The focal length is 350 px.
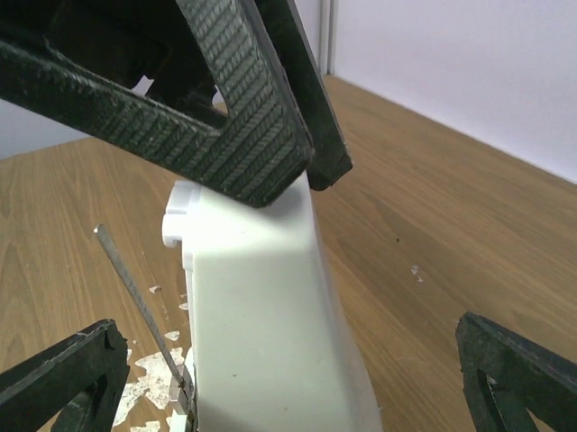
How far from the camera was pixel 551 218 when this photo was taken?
366mm

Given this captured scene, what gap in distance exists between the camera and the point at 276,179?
0.208ft

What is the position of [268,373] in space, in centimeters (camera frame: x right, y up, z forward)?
(-0.5, -3.7, 8.3)

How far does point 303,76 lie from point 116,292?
0.273 metres

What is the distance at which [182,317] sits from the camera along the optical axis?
0.284m

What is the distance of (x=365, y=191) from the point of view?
1.342 ft

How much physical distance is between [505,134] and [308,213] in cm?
52.5

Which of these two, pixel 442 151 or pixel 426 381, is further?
pixel 442 151

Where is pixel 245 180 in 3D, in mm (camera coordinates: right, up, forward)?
(-8, 7, 65)

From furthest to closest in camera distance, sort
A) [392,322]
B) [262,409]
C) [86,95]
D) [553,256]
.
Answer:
[553,256]
[392,322]
[262,409]
[86,95]

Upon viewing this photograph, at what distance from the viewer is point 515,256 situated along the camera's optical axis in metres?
0.325

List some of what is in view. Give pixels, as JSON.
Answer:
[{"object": "thin metal pendulum rod", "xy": [135, 288]}]

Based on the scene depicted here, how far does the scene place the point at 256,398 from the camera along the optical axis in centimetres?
8.7

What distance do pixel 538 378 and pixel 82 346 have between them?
3.69 inches

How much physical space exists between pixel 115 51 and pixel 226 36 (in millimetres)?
70

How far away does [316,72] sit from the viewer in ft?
0.346

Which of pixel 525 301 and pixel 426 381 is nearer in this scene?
pixel 426 381

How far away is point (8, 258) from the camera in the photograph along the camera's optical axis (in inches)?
13.24
